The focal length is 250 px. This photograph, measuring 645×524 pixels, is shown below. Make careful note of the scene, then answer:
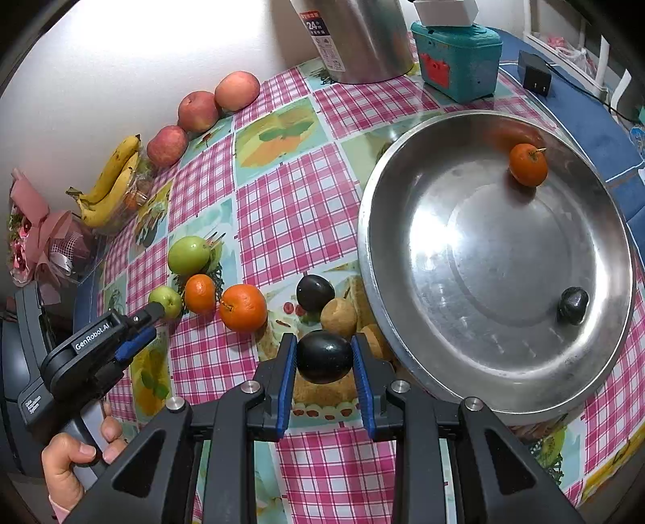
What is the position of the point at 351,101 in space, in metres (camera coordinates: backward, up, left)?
(-0.235, 0.206, -0.035)

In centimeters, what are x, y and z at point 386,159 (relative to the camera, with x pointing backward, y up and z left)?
(-16.2, 8.6, -4.7)

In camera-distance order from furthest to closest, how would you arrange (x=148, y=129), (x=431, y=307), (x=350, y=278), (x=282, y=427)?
(x=148, y=129)
(x=350, y=278)
(x=431, y=307)
(x=282, y=427)

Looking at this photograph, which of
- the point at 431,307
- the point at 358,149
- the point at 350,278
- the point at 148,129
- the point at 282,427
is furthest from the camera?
the point at 148,129

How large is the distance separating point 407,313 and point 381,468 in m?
0.114

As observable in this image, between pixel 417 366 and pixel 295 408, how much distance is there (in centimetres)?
10.3

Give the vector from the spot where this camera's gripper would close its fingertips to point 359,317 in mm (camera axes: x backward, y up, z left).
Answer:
(-46, 8, -26)

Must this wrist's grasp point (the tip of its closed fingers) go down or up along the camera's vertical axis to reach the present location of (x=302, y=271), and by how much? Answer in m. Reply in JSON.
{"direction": "up", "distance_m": 0.042}

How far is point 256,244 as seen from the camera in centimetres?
22.5

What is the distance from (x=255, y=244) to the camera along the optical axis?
0.226 metres

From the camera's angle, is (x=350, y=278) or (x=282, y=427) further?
(x=350, y=278)

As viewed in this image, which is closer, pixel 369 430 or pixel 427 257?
pixel 369 430

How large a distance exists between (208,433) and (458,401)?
12.1cm

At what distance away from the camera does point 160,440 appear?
0.169ft

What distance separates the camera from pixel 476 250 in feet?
0.506

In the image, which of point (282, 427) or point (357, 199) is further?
point (357, 199)

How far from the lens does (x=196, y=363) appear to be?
218 mm

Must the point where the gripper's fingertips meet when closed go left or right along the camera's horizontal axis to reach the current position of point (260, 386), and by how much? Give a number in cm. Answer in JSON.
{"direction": "left", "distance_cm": 2.2}

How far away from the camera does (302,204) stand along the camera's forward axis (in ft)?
0.715

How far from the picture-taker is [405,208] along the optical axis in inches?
6.81

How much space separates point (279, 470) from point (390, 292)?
0.562 feet

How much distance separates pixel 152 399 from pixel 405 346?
30.7 cm

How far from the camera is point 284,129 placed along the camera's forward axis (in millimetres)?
258

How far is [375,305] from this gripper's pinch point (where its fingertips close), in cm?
3.8

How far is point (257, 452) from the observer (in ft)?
0.558

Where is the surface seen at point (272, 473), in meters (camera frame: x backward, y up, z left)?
(-0.160, -0.167, 0.042)

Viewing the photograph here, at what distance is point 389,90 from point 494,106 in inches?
4.93
